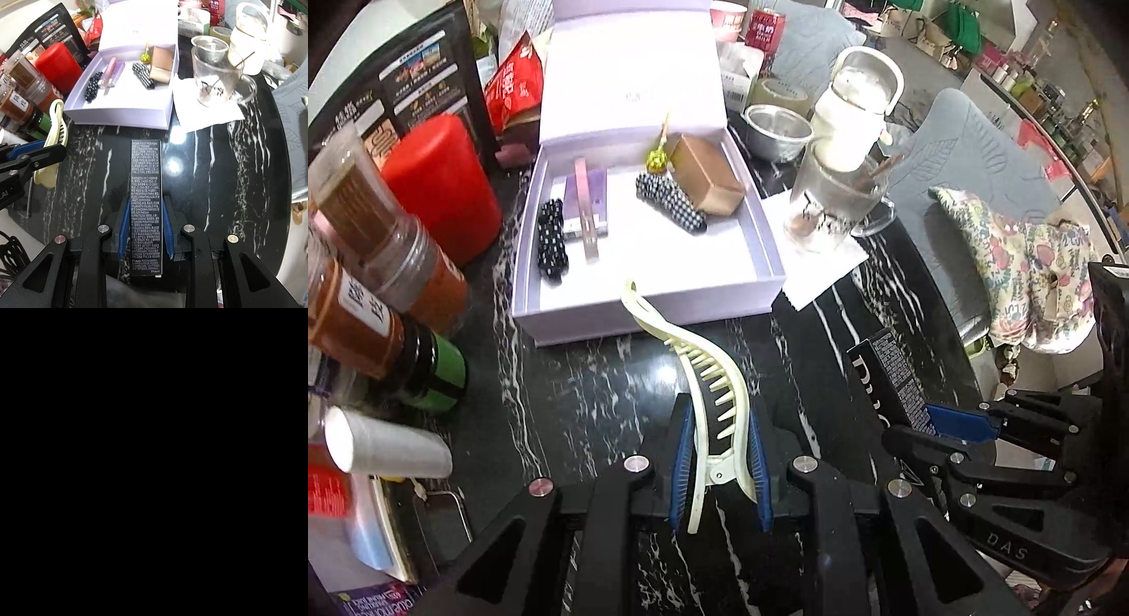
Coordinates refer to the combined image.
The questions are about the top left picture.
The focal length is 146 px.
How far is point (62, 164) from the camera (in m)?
0.289
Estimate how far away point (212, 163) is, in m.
0.223
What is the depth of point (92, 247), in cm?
6.0
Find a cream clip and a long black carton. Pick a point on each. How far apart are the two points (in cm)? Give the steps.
Cream clip: at (55, 123), depth ≈ 12.5 cm
Long black carton: at (146, 201), depth ≈ 10.6 cm
Gap across the image ≈ 11.6 cm
Depth gap = 12.5 − 10.6 = 1.9 cm
Straight-line distance = √(gap across the image² + depth gap²) = √(11.6² + 1.9²) = 11.8 cm
